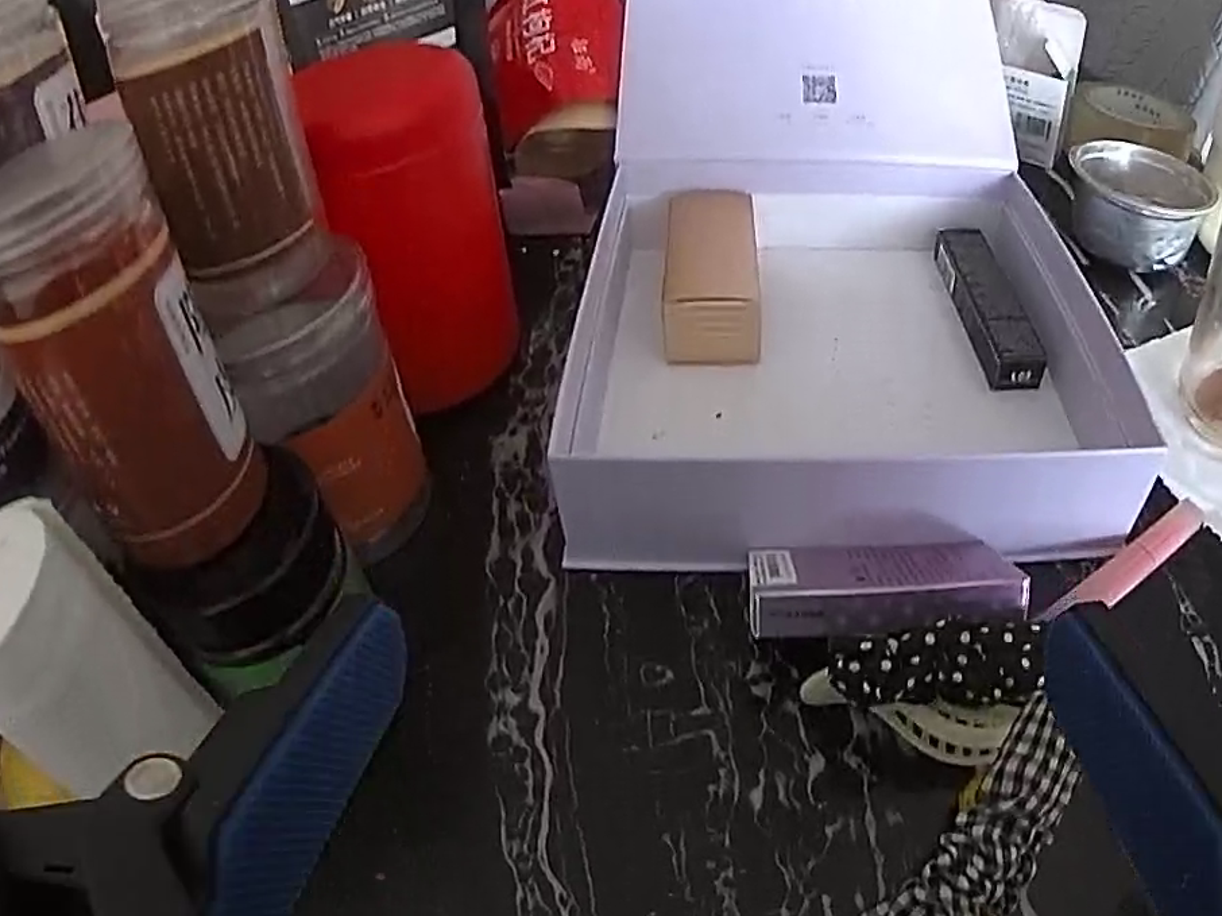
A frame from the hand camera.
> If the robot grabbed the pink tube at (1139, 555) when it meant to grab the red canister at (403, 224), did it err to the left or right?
right
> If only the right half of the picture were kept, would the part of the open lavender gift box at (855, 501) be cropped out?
no
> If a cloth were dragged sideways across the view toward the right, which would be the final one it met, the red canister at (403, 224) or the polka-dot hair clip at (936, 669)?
the polka-dot hair clip
